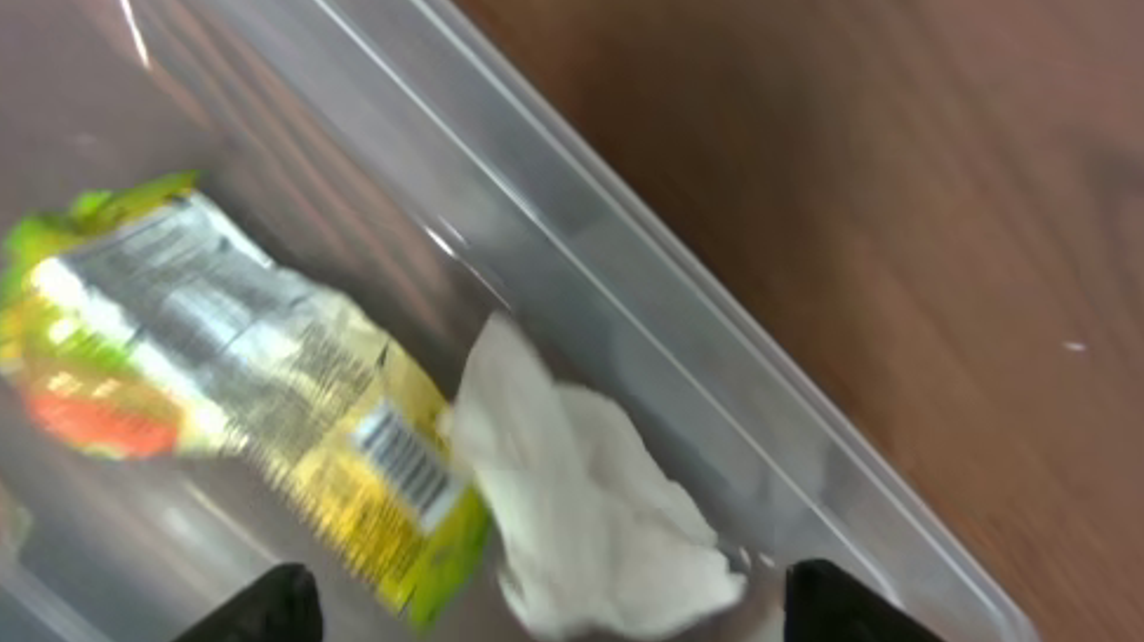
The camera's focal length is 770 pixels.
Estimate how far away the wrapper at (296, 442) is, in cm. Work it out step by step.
Physical span ~ 13.5 cm
Opposite edges: (20, 225), (468, 577)
Apparent span = sqrt((468 - 20)**2 + (577 - 225)**2) = 570 px
Depth = focal length * physical span / apparent span = 770 * 13.5 / 570 = 18.2 cm
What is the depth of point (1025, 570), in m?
0.290
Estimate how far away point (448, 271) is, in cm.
23.4
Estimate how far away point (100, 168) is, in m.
0.211
